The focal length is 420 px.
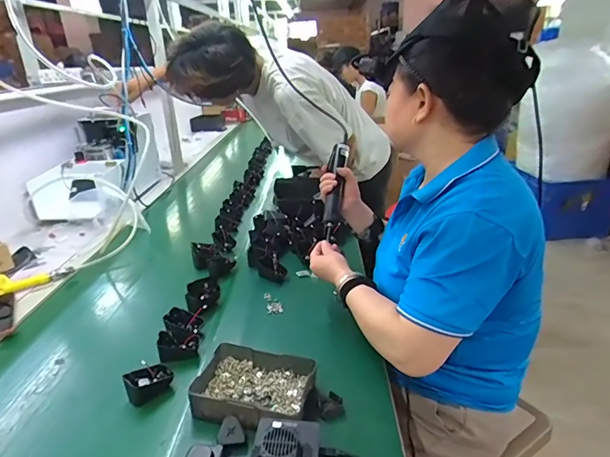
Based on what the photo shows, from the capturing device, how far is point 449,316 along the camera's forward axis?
0.593 m

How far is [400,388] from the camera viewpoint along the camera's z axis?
2.420 feet

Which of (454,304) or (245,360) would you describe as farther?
(245,360)

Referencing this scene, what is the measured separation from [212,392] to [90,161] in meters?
1.091

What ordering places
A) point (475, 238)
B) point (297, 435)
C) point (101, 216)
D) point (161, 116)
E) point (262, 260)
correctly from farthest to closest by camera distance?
1. point (161, 116)
2. point (101, 216)
3. point (262, 260)
4. point (475, 238)
5. point (297, 435)

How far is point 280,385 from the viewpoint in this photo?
62.1 cm

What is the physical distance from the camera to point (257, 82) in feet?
4.317

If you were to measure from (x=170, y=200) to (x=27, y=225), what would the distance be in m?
0.593

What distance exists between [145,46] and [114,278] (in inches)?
42.35

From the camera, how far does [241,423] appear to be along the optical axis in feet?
1.849

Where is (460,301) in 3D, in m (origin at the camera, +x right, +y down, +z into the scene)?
(0.225, 0.104, 0.598)

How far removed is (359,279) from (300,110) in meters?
0.725

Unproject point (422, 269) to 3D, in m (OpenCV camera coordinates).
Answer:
(0.176, 0.062, 0.622)

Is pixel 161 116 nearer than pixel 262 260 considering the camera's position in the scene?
No

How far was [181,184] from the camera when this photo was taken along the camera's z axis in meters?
1.827

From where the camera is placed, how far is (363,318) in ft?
2.258

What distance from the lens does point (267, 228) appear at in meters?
1.112

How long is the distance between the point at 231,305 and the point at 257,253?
0.189 m

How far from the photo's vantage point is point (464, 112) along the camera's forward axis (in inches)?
34.70

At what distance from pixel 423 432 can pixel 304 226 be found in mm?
600

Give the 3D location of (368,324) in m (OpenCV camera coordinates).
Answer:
(0.103, 0.156, 0.679)

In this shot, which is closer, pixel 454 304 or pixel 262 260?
pixel 454 304

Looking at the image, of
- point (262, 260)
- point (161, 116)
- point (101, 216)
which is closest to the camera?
point (262, 260)
